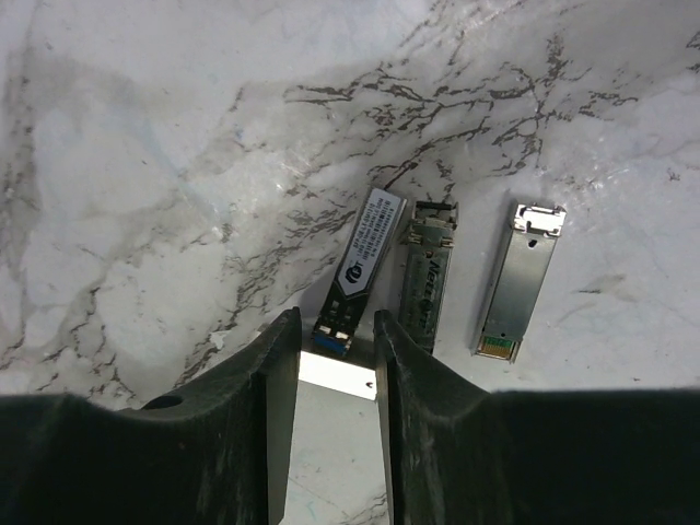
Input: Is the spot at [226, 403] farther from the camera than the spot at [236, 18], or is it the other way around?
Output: The spot at [236, 18].
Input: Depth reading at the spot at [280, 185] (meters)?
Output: 0.141m.
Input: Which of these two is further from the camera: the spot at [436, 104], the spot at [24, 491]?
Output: The spot at [436, 104].
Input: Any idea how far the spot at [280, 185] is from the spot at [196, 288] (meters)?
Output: 0.052m.
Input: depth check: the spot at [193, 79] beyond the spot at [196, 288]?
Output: No.
